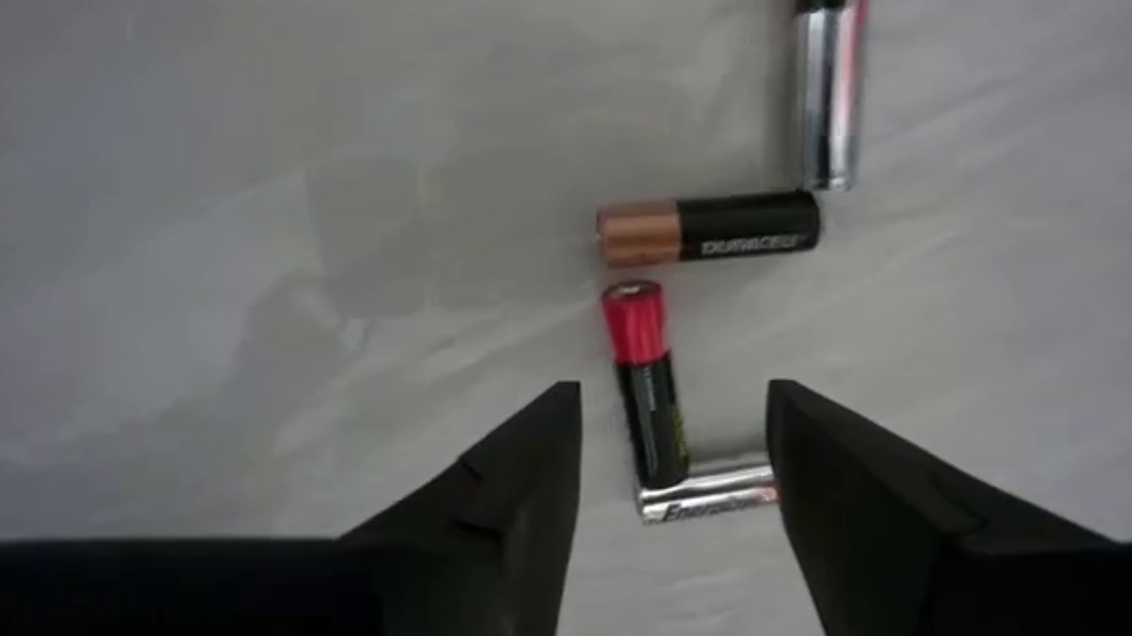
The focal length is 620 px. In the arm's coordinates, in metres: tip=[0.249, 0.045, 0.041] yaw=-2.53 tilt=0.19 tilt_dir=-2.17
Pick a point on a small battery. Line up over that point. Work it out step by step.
Small battery: at (631, 302)
Spot straight below the gripper: (633, 349)
Offset right in the image ≈ 0.000 m
Offset up in the image ≈ 0.011 m
Image right, in the arm's axes = (cos(yaw), sin(yaw)) = (cos(-2.53), sin(-2.53)) = (-0.819, -0.574)
Image up, in the arm's axes = (-sin(yaw), cos(yaw)) = (0.574, -0.819)
Move = offset right × image right + offset up × image up = 0.000 × (-0.819, -0.574) + 0.011 × (0.574, -0.819) = (0.006, -0.009) m
New position = tip + move = (0.249, 0.045) + (0.006, -0.009) = (0.255, 0.036) m
Distance to move = √(0.006² + (-0.009)²) = 0.011 m
Lined up before moving (within 0.02 m)? 0.011 < 0.02, so yes
